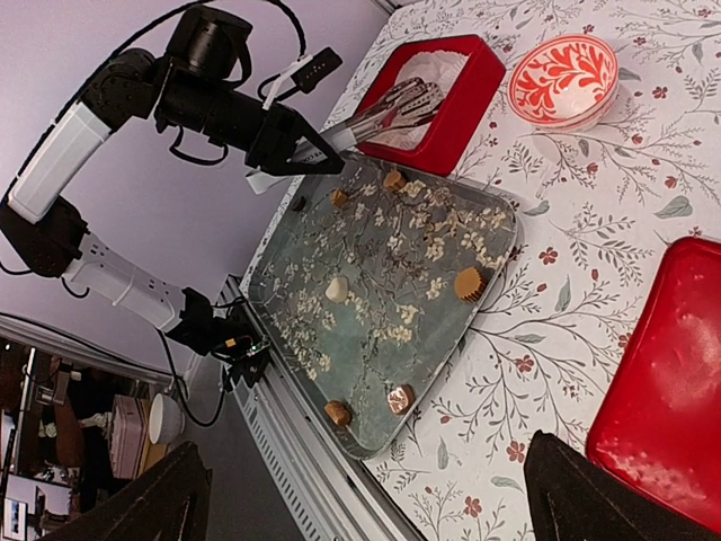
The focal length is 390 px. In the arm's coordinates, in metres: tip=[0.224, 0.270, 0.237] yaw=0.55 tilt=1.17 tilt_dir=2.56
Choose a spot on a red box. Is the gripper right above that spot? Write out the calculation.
Red box: at (436, 154)
Spot straight below the gripper: (585, 448)
Error right in the picture ≈ -0.068 m
Error up in the picture ≈ 0.322 m
Picture right, in the arm's axes = (cos(yaw), sin(yaw)) = (cos(0.55), sin(0.55)) = (0.853, 0.523)
Picture up, in the arm's axes = (-sin(yaw), cos(yaw)) = (-0.523, 0.853)
Move = error right × picture right + error up × picture up = -0.068 × (0.853, 0.523) + 0.322 × (-0.523, 0.853) = (-0.226, 0.239) m
Target = tip + move = (0.224, 0.270) + (-0.226, 0.239) = (-0.002, 0.509) m
Length of the move = √((-0.226)² + 0.239²) = 0.329 m
Lined up (within 0.02 m)? 0.329 ≥ 0.02, so no
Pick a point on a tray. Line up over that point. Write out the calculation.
Tray: at (401, 245)
Spot straight below the gripper: (585, 448)
Error right in the picture ≈ -0.151 m
Error up in the picture ≈ 0.252 m
Picture right, in the arm's axes = (cos(yaw), sin(yaw)) = (cos(0.55), sin(0.55)) = (0.853, 0.523)
Picture up, in the arm's axes = (-sin(yaw), cos(yaw)) = (-0.523, 0.853)
Move = error right × picture right + error up × picture up = -0.151 × (0.853, 0.523) + 0.252 × (-0.523, 0.853) = (-0.261, 0.136) m
Target = tip + move = (0.224, 0.270) + (-0.261, 0.136) = (-0.037, 0.406) m
Length of the move = √((-0.261)² + 0.136²) = 0.294 m
Already lined up (within 0.02 m)? 0.294 ≥ 0.02, so no
